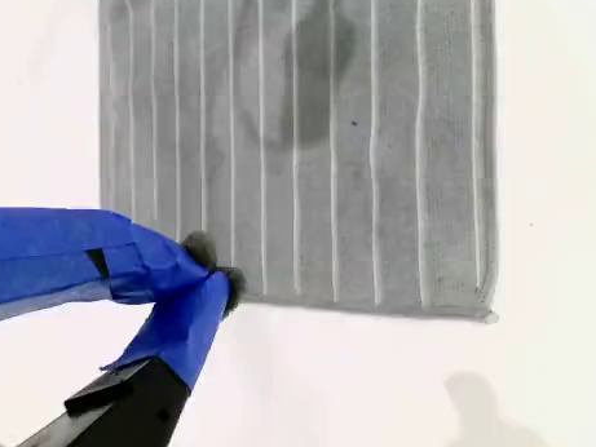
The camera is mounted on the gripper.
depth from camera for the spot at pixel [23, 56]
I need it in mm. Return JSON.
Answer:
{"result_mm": 559}
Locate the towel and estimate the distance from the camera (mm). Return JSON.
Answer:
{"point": [387, 141], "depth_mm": 285}
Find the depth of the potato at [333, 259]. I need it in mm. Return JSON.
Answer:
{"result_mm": null}
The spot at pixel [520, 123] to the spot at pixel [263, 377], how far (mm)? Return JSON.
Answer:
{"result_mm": 187}
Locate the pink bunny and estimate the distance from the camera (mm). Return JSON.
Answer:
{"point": null, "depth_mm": null}
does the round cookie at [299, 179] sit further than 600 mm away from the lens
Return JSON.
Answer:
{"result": null}
